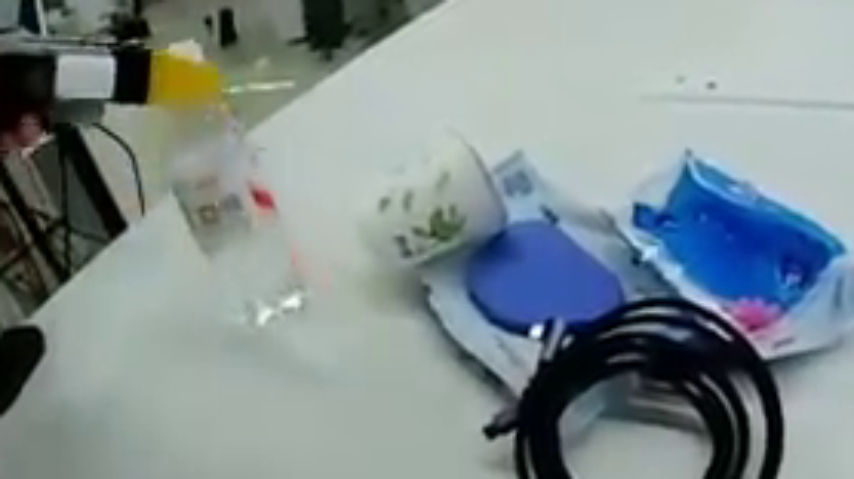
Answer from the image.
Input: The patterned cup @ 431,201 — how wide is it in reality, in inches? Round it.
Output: 3 in
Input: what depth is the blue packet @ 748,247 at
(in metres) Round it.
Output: 0.34 m
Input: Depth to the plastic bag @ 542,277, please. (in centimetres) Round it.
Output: 37 cm
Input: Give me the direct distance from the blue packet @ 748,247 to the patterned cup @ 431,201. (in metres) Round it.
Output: 0.18 m
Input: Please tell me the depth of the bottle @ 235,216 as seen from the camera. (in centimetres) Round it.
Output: 34 cm
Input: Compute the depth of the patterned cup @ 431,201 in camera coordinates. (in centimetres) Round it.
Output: 38 cm
